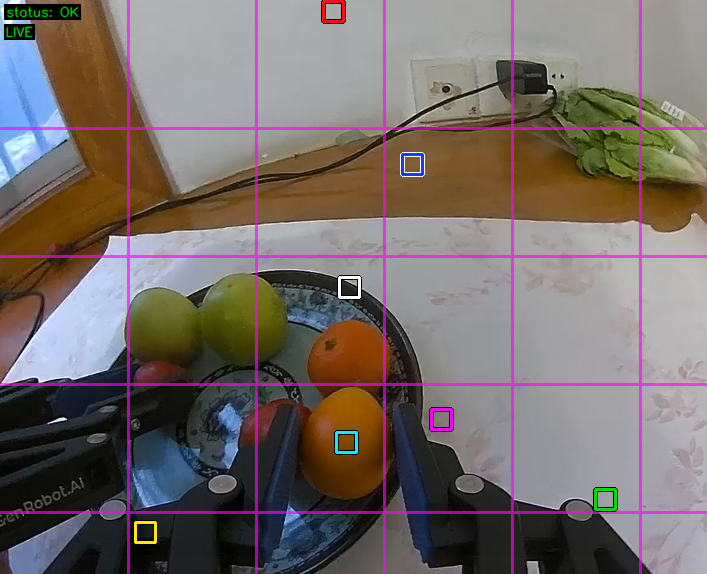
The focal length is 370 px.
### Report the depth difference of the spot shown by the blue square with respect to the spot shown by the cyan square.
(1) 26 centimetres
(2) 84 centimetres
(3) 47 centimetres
(1)

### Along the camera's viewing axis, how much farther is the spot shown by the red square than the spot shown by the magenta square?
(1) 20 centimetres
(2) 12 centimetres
(1)

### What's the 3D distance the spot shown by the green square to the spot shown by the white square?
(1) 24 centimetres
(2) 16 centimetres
(2)

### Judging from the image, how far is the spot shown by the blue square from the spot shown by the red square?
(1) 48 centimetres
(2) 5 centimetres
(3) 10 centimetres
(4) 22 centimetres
(4)

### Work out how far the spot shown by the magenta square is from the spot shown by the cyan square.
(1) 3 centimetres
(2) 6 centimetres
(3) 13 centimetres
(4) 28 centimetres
(2)

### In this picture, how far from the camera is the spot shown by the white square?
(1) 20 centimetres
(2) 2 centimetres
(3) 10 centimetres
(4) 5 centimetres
(1)

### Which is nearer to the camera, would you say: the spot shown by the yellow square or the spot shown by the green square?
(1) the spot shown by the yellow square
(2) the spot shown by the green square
(1)

